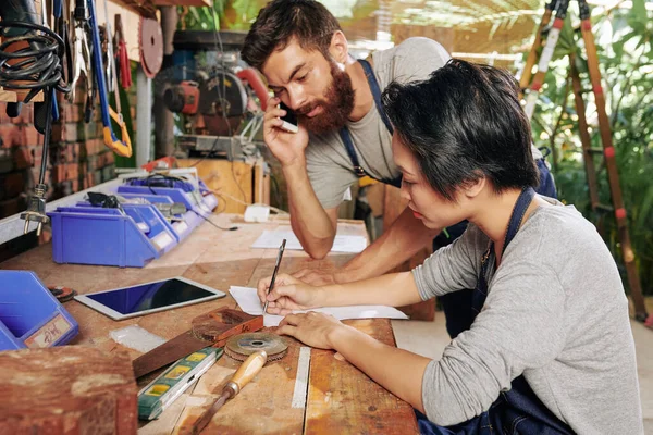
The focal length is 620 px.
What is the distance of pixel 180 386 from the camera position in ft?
3.46

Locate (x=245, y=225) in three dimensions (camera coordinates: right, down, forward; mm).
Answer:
(-346, 35, 2637)

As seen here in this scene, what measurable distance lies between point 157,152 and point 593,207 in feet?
9.53

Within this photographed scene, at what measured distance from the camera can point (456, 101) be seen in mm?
1143

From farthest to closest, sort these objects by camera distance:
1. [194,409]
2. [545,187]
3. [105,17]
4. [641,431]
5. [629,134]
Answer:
[629,134] → [105,17] → [545,187] → [641,431] → [194,409]

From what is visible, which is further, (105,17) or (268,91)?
(268,91)

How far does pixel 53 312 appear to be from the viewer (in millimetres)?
1243

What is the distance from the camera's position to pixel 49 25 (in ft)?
5.79

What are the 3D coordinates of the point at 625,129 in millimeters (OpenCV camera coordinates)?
(2186, -641, 4520)

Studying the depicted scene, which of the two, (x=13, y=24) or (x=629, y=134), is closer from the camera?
(x=13, y=24)

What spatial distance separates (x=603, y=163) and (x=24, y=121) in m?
3.80

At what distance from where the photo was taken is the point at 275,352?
4.04ft

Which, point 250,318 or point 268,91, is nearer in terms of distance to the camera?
point 250,318

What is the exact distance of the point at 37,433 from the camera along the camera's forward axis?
2.04 ft

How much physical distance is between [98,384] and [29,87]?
812 millimetres

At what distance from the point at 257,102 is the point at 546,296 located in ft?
9.71

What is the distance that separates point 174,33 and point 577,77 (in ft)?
8.57

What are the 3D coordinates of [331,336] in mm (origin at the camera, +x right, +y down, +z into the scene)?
(10, 247, 1280)

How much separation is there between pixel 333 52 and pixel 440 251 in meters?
0.75

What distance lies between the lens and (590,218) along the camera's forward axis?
464cm

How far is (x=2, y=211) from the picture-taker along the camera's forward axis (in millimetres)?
2178

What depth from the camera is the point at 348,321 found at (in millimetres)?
1498

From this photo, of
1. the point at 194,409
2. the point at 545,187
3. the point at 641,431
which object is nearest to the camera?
the point at 194,409
